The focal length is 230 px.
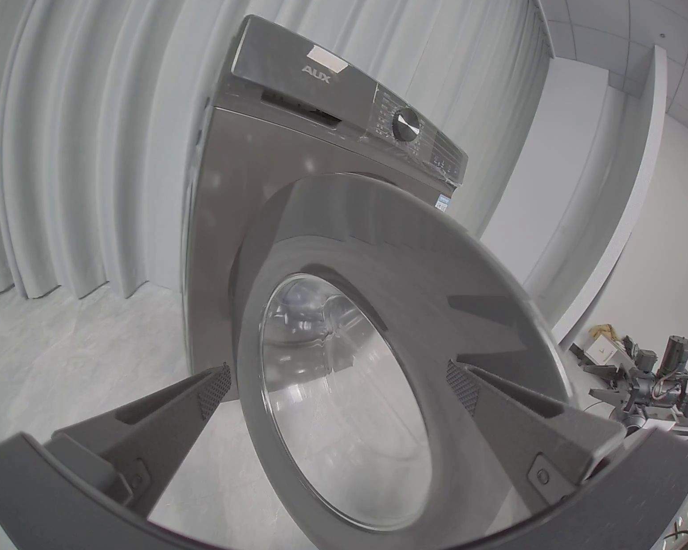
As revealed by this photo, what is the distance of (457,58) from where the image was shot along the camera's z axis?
2.830ft

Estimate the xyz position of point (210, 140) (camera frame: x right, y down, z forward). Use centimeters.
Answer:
(-16.1, -16.0, 22.3)

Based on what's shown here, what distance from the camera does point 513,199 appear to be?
2162mm

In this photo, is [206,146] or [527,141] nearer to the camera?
[206,146]

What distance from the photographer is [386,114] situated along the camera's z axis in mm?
323

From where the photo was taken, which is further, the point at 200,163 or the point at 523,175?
the point at 523,175

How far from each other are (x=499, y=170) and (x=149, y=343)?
280.5 centimetres

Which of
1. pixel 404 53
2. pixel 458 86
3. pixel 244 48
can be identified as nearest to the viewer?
pixel 244 48

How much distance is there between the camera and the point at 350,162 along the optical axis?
0.348 meters

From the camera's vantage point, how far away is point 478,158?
1537 millimetres

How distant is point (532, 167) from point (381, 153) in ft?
8.984

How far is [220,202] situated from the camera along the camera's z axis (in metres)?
0.279

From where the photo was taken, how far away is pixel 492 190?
2010 millimetres

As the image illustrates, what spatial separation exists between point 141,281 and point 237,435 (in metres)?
0.706

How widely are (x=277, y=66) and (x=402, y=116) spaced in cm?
22.2

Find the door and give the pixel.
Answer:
(406, 267)

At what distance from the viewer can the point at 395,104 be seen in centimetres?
32.4

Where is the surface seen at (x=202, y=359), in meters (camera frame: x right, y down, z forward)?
(-0.297, 0.186, 0.431)
